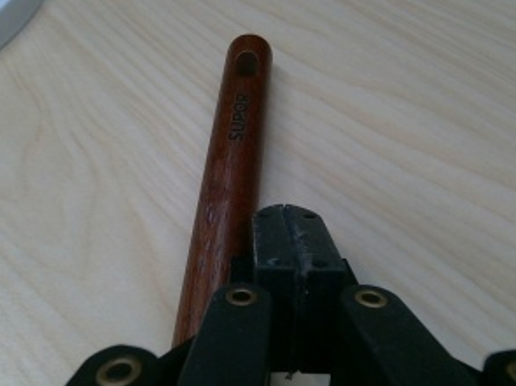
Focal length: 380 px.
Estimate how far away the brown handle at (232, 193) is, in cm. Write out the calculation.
Physical size ≈ 1.5 cm
Opposite edges: (202, 188), (257, 198)
Size in pixels = √((257 - 202)² + (198 - 188)²) = 56 px
Depth = focal length · physical size / size in pixels = 380 · 1.5 / 56 = 10.2 cm
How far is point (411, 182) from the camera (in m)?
0.133
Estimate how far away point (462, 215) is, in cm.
12.6
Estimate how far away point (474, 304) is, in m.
0.111
